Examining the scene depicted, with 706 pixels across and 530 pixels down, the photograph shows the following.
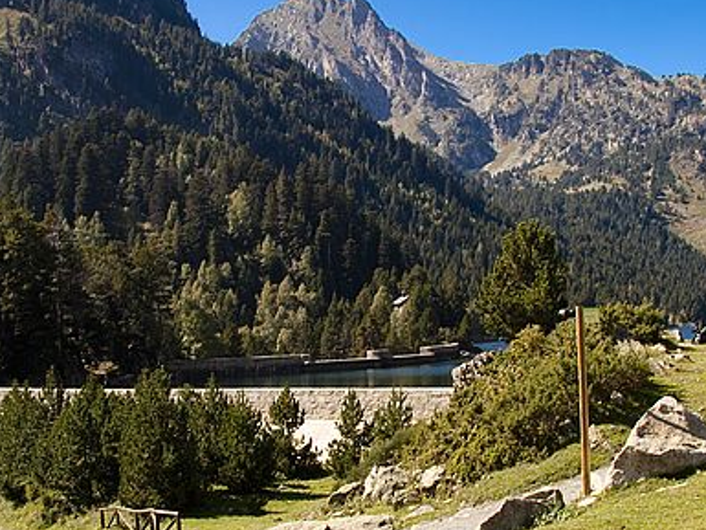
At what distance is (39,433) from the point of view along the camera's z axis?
42.6m

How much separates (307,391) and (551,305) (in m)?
18.9

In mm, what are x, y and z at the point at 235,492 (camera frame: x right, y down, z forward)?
(-5631, 11098, 39405)

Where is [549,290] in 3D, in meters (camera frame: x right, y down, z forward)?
(14.53, 2.10, 60.69)

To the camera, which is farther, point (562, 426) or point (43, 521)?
point (43, 521)

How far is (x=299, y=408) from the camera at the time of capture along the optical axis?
52470mm

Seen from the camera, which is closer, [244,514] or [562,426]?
[562,426]

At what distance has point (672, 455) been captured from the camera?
18.2 metres

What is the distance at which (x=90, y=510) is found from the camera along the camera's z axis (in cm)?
3799

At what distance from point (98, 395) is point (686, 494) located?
36.1 meters

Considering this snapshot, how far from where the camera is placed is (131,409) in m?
39.5

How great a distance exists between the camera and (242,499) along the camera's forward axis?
125 feet

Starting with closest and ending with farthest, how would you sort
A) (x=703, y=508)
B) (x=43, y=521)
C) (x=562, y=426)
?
(x=703, y=508) < (x=562, y=426) < (x=43, y=521)

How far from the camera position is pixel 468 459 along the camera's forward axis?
26122 millimetres

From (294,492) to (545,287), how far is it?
92.5 feet

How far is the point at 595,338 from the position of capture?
2881 cm

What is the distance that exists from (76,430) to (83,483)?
2.57 m

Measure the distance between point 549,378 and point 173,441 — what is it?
705 inches

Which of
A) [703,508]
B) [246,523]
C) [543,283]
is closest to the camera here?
[703,508]

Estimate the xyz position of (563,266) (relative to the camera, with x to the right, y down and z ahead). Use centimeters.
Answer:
(1658, 37, 6460)

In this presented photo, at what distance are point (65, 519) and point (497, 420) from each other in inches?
894

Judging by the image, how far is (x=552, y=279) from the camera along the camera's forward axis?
61484mm
